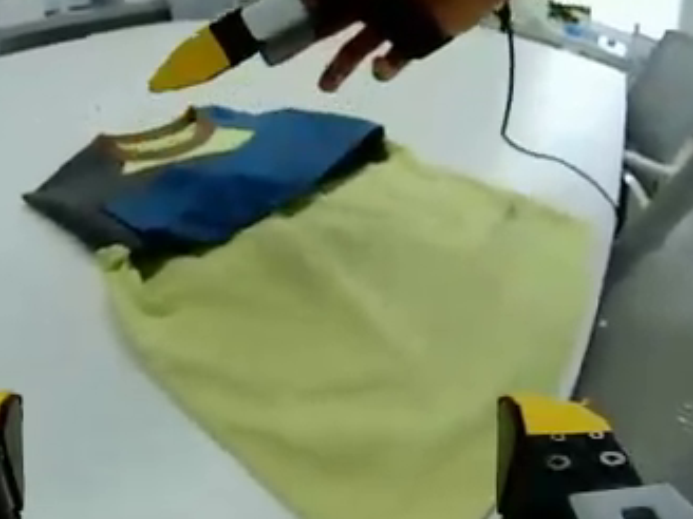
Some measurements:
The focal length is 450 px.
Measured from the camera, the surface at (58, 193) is 31.0 centimetres away.
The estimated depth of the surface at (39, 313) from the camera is 22.0 centimetres.
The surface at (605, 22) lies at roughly 429.7 centimetres from the camera.
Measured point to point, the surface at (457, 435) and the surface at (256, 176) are 24.3 centimetres apart.
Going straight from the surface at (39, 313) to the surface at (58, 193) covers 13.8 centimetres.
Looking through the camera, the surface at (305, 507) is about 16.8 centimetres away.
